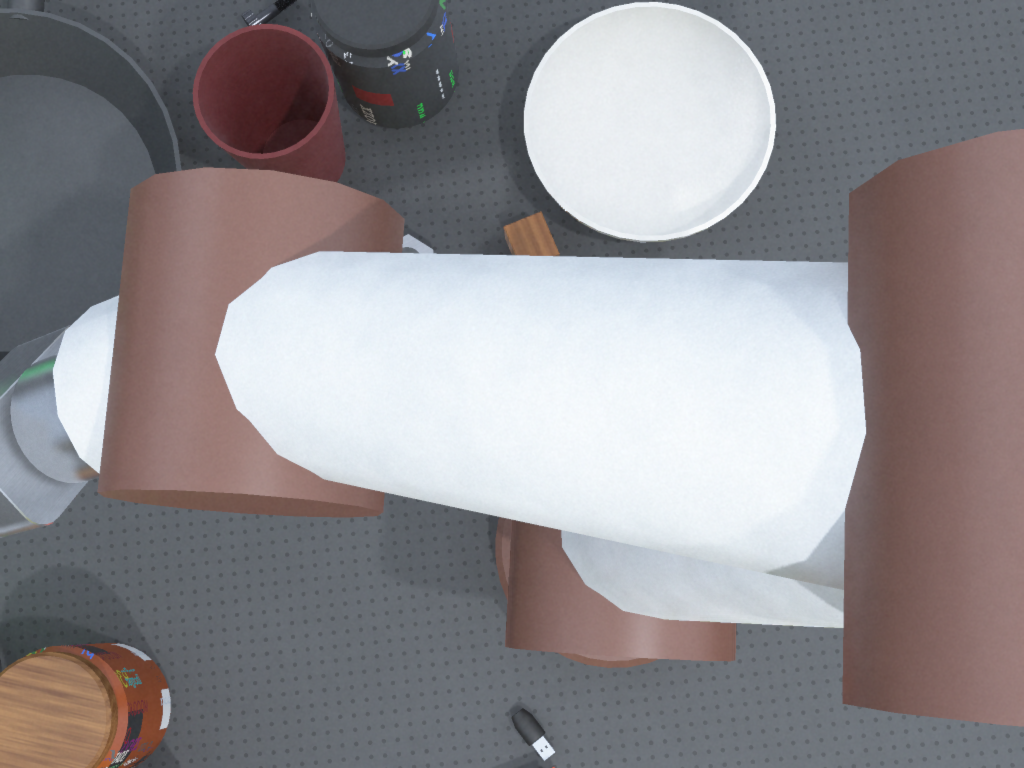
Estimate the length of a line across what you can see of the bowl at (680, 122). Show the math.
Physical size ~ 15.2 cm
Edges: (524, 122), (775, 122)
Size in the image = 775 - 524 = 251 px
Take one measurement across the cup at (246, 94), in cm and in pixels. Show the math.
Physical size ~ 8.4 cm
Edges: (193, 86), (337, 108)
Size in the image = sqrt((337 - 193)**2 + (108 - 86)**2) = 146 px
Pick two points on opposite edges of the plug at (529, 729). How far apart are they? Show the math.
Physical size ~ 3.1 cm
Edges: (517, 712), (549, 755)
Size in the image = sqrt((549 - 517)**2 + (755 - 712)**2) = 54 px
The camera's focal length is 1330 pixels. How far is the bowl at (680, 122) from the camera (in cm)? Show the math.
Distance from the camera = focal length * physical size / size in the image = 1330 * 15.2 / 251 = 80.5 cm
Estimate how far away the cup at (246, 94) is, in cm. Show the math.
Distance from the camera = focal length * physical size / size in the image = 1330 * 8.4 / 146 = 76.5 cm
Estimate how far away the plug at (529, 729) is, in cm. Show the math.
Distance from the camera = focal length * physical size / size in the image = 1330 * 3.1 / 54 = 76.4 cm
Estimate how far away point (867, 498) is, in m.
0.280
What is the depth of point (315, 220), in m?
0.470
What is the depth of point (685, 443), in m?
0.319
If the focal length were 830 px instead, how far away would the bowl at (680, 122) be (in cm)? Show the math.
Distance from the camera = focal length * physical size / size in the image = 830 * 15.2 / 251 = 50.3 cm
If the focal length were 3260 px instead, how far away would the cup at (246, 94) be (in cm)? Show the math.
Distance from the camera = focal length * physical size / size in the image = 3260 * 8.4 / 146 = 187.6 cm
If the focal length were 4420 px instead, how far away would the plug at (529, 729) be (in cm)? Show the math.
Distance from the camera = focal length * physical size / size in the image = 4420 * 3.1 / 54 = 253.7 cm
